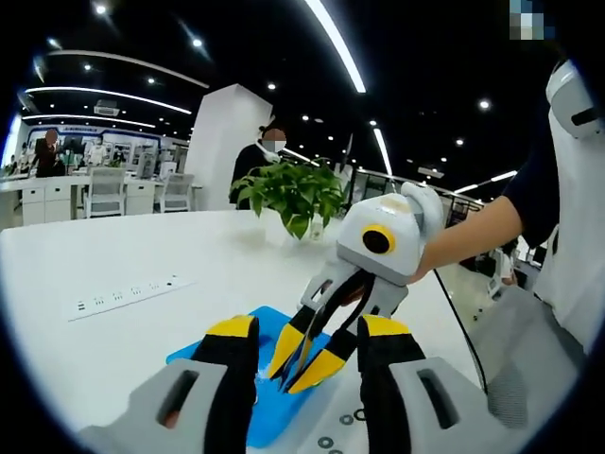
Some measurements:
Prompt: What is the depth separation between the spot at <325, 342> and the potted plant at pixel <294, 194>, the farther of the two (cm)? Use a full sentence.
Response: Seen from the camera, the potted plant at pixel <294, 194> lies further off than the spot at <325, 342> by about 39.6 cm.

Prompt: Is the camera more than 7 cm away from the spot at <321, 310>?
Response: Yes

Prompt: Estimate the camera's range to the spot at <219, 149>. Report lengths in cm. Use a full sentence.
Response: The scene depth at the spot at <219, 149> is 275.2 cm.

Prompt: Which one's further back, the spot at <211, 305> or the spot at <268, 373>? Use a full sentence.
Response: Between the spot at <211, 305> and the spot at <268, 373>, the one lying at greater depth is the spot at <211, 305>.

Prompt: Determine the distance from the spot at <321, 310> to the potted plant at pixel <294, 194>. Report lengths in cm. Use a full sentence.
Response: A straight line from the spot at <321, 310> to the potted plant at pixel <294, 194> would be 49.2 cm long.

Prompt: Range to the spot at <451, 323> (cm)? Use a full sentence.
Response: Seen from the camera, the spot at <451, 323> lies at a depth of 34.2 cm.

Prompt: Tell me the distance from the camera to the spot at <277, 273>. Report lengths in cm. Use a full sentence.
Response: The spot at <277, 273> is at a depth of 49.1 cm.

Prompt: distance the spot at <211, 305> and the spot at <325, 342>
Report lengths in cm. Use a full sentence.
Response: The distance from the spot at <211, 305> to the spot at <325, 342> is 20.4 cm.

